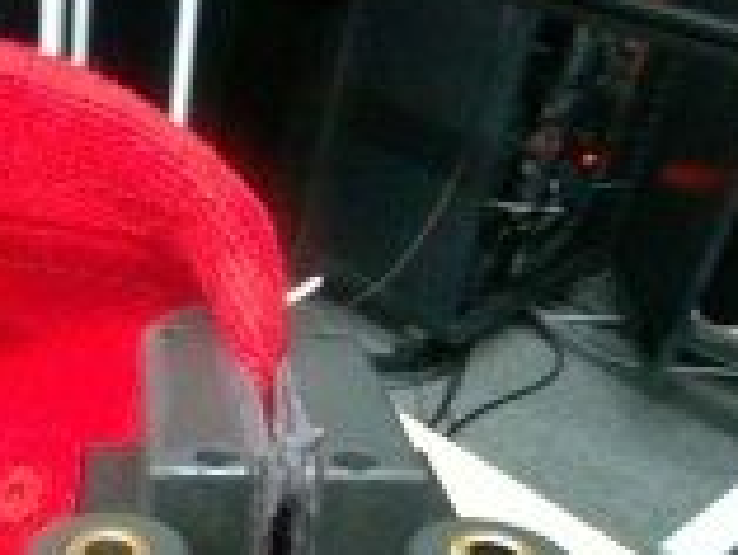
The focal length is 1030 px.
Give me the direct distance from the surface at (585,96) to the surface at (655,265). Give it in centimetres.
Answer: Estimated: 36.0 cm.
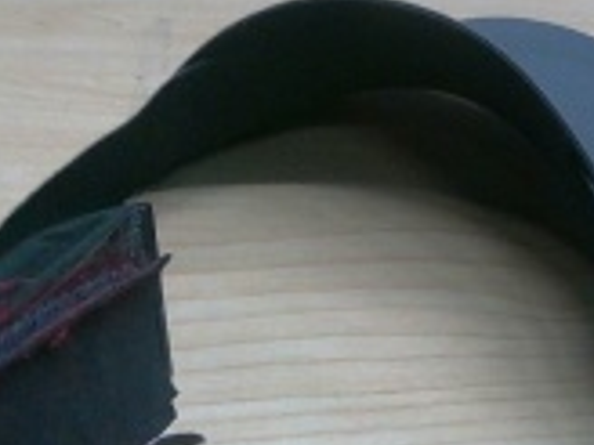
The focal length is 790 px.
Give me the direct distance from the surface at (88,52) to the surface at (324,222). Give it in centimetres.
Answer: Estimated: 14.2 cm.
